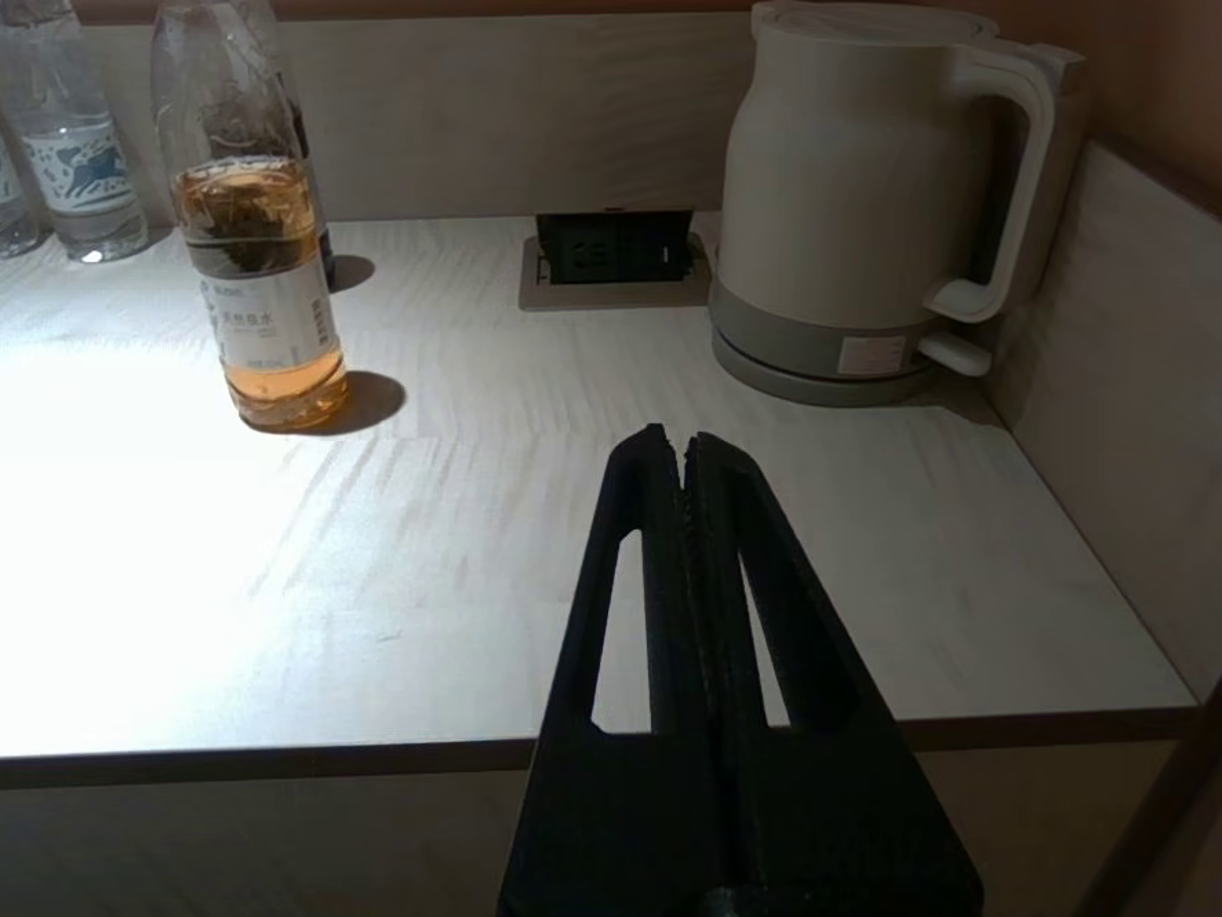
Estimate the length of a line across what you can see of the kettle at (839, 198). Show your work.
True size ≈ 16.8 cm
Edge pixels: (726, 178), (1051, 237)
Size in pixels = √((1051 − 726)² + (237 − 178)²) = 330 px
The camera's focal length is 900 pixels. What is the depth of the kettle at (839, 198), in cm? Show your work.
Distance from the camera = focal length × true size / size in pixels = 900 × 16.8 / 330 = 45.8 cm
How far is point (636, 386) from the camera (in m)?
0.522
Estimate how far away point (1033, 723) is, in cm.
33.3
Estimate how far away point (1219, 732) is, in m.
0.338
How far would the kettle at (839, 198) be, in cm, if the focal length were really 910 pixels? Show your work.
Distance from the camera = focal length × true size / size in pixels = 910 × 16.8 / 330 = 46.3 cm
